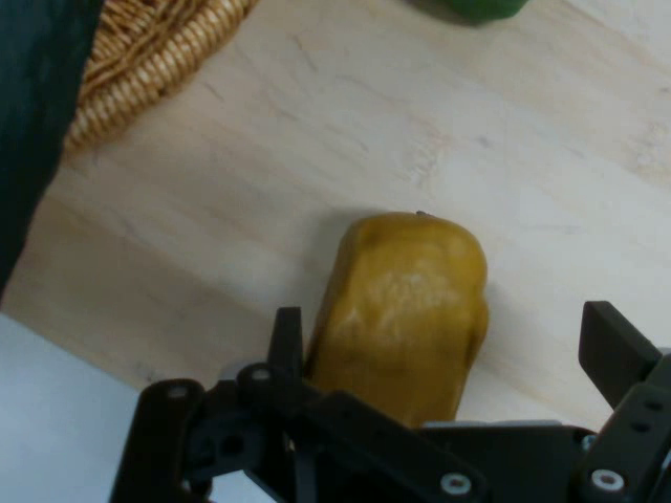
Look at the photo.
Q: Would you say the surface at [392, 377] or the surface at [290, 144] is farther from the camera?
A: the surface at [290, 144]
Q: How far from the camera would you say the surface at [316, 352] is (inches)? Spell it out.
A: seven inches
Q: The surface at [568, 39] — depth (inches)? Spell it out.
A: ten inches
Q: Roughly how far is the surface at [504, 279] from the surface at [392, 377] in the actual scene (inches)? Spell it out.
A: three inches
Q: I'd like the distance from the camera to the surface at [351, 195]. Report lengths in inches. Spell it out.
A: ten inches
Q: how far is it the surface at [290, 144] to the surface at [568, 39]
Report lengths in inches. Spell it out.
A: five inches
